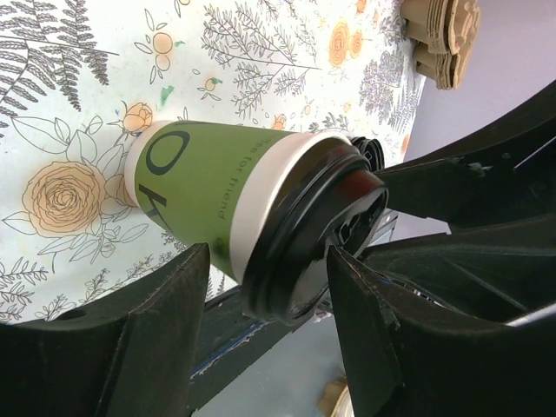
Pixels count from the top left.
The gap between the jaw tips and the black lid seen at (336, 204) is about 3.9 centimeters.
